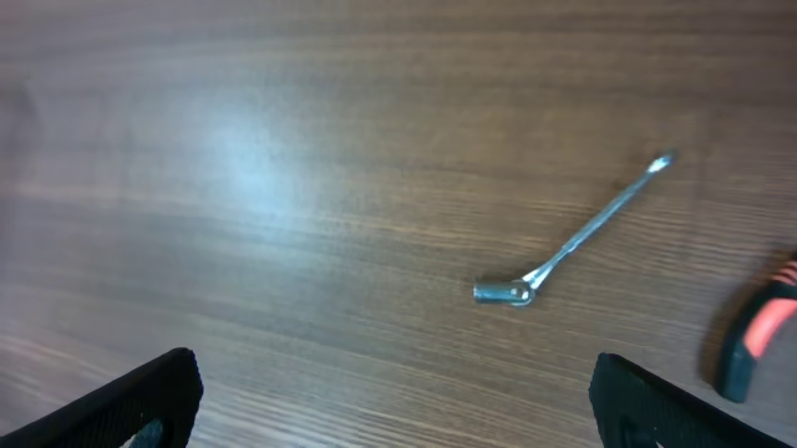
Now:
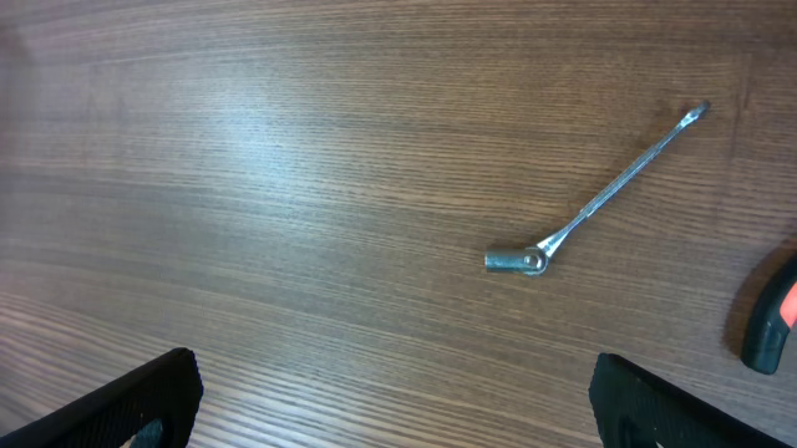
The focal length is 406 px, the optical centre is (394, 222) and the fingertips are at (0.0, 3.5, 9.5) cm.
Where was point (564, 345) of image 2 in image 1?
[549, 374]
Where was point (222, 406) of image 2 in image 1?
[214, 433]
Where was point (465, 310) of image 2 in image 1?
[455, 339]
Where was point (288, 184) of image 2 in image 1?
[288, 216]
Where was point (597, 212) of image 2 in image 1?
[579, 248]
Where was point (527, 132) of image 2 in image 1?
[513, 172]
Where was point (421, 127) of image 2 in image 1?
[415, 165]
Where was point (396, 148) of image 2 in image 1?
[391, 184]
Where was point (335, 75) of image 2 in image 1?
[335, 115]
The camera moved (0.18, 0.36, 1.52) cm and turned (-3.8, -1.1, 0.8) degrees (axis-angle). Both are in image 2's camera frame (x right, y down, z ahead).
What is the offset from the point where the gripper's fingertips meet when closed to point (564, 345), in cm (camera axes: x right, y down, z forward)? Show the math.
In image 1: (549, 374)
Lens distortion: small
Corrected for the turn = (549, 374) rotated by (3.8, 1.1, -0.8) degrees = (556, 343)
Disparity in x = 556 - 564 = -8 px, too small to triangulate
Depth ~ 23.6 cm
Right of the camera = (x - centre x) * depth / focal length = (564 - 394) * 23.6 / 406 = 9.9 cm
Down from the camera = (y - centre y) * depth / focal length = (345 - 222) * 23.6 / 406 = 7.1 cm
From the fingertips = (right, down, depth) - fingertips = (9.9, 7.1, 23.6) - (0.0, 3.5, 9.5) = (9.9, 3.6, 14.1) cm
If I closed now, would that point be between the fingertips? no
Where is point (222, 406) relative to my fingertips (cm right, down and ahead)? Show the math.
In image 1: (214, 433)
Lens distortion: small
Corrected for the turn = (214, 433) rotated by (3.8, 1.1, -0.8) degrees = (231, 401)
Disparity in x = 231 - 222 = 9 px, too small to triangulate
Depth ~ 30.4 cm
Right of the camera ~ -13.1 cm
Down from the camera ~ 13.9 cm
From the fingertips = (right, down, depth) - fingertips = (-13.1, 13.9, 30.4) - (0.0, 3.5, 9.5) = (-13.1, 10.4, 20.9) cm
If I closed now, would that point be between the fingertips? no
